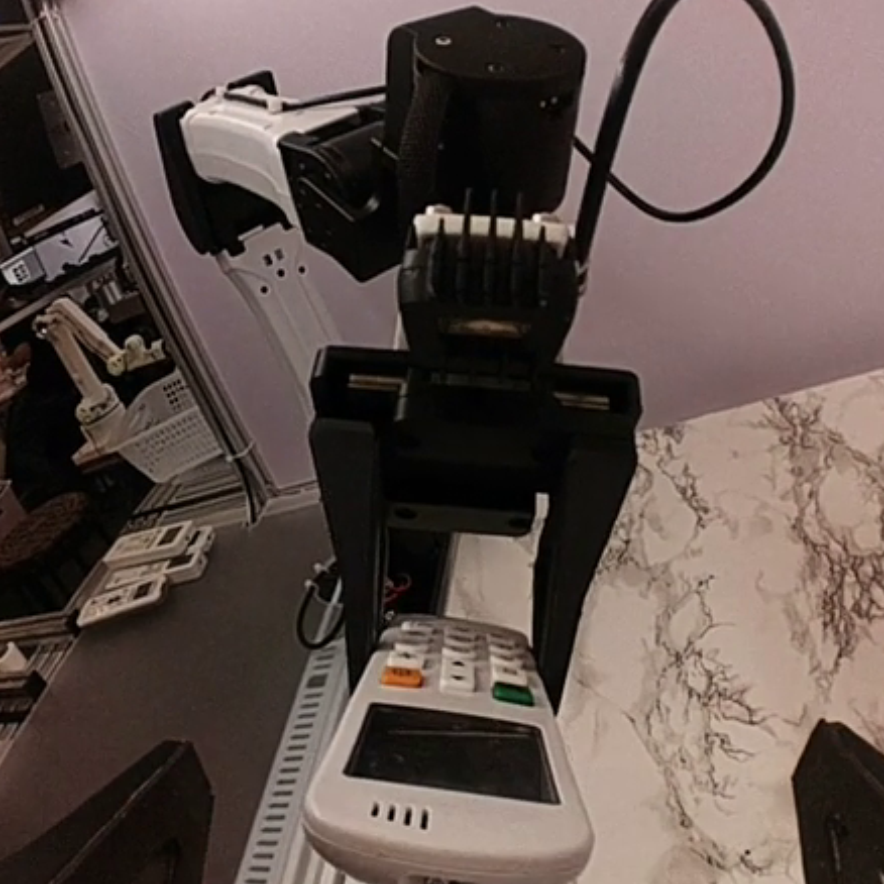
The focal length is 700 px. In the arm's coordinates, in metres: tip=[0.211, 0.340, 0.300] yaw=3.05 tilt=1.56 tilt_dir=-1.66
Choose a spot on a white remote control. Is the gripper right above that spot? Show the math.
White remote control: at (440, 800)
Going straight down, the gripper lands at: (522, 810)
Offset right in the image ≈ -0.012 m
Offset up in the image ≈ 0.002 m
Image right, in the arm's axes = (cos(yaw), sin(yaw)) = (cos(3.05), sin(3.05)) = (-0.996, 0.091)
Image up, in the arm's axes = (-sin(yaw), cos(yaw)) = (-0.091, -0.996)
Move = offset right × image right + offset up × image up = -0.012 × (-0.996, 0.091) + 0.002 × (-0.091, -0.996) = (0.012, -0.003) m
Target = tip + move = (0.211, 0.340) + (0.012, -0.003) = (0.223, 0.337) m
Distance to move = √(0.012² + (-0.003)²) = 0.012 m
Lined up (within 0.02 m)? 0.012 < 0.02, so yes
